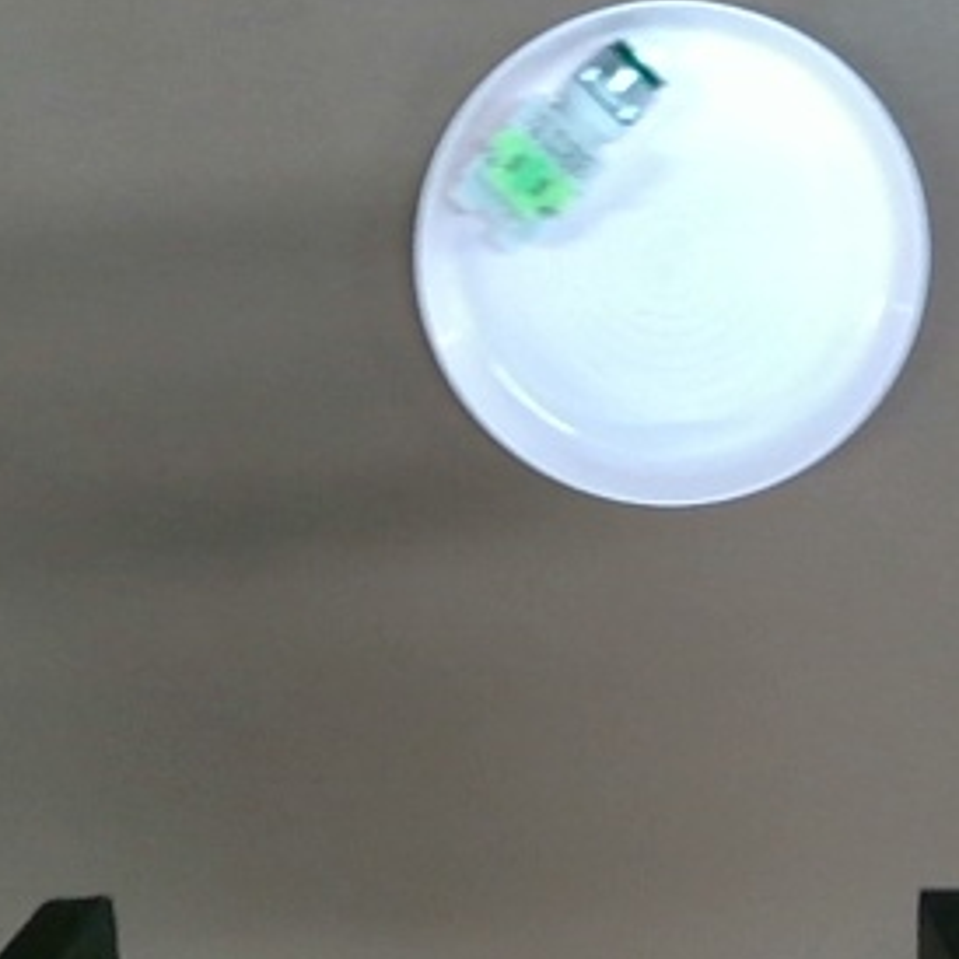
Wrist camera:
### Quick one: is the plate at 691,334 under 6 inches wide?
nope

